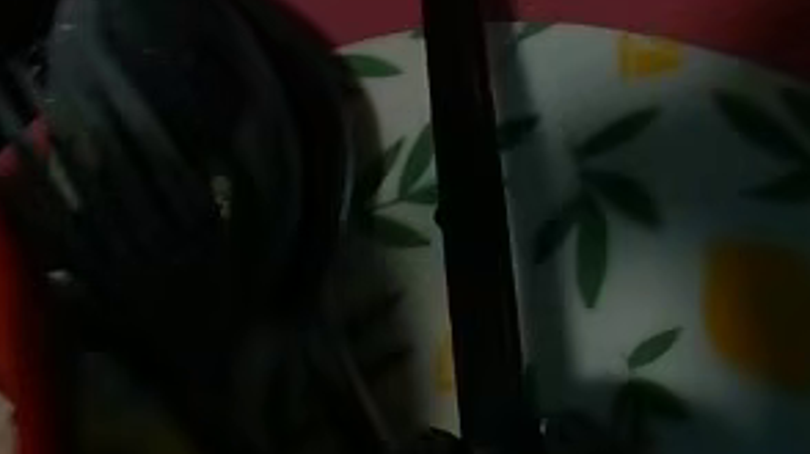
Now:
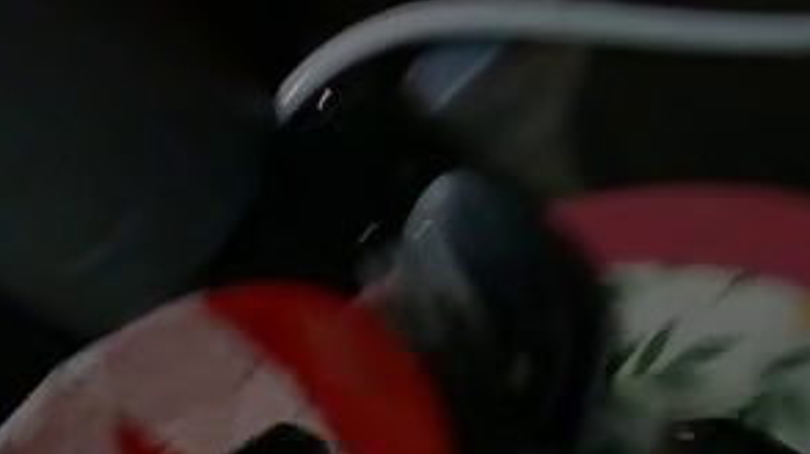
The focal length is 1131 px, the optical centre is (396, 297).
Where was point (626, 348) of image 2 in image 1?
[384, 153]
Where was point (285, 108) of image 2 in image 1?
out of view
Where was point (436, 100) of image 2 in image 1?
out of view
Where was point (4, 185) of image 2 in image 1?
out of view
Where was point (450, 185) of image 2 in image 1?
out of view
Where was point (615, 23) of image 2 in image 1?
out of view
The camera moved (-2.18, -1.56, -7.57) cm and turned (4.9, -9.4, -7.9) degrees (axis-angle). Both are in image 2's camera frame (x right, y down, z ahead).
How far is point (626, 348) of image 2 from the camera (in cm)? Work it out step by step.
Same point in image 1: (384, 153)
Lens distortion: small
Without the rotation = (384, 153) rotated by (-4.9, 9.4, 7.9) degrees = (583, 262)
Shift in y = 262 - 348 = -86 px
Pixels from centre = 262 - 297 = -35 px
Depth = (focal length × move down - pixels from centre × move ahead) / shift = (1131 × (-1.56) - (-35) × (-7.57)) / (-86) = (-1764.36 - 264.95) / (-86) = -2029.31 / (-86) = 23.6 cm
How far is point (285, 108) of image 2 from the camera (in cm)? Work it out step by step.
Same point in image 1: out of view, so can't triangulate
Depth by eye ≈ 37.3 cm
